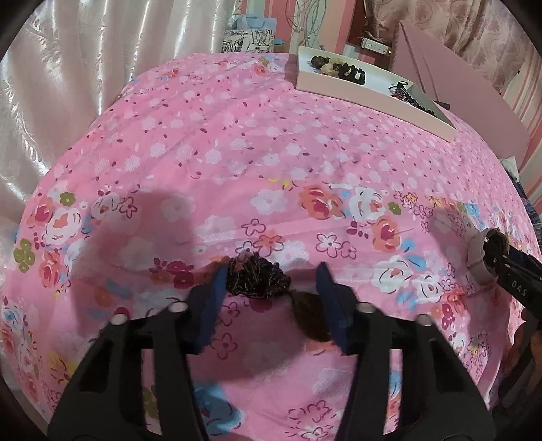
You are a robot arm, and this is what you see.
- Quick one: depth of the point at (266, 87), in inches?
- 10.0 in
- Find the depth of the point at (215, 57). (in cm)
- 35.9 cm
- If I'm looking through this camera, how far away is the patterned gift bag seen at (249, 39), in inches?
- 20.5 in
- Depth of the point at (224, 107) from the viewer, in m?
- 0.195 m
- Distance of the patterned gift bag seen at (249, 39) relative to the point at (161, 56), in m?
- 0.331 m
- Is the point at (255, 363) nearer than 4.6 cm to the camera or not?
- no
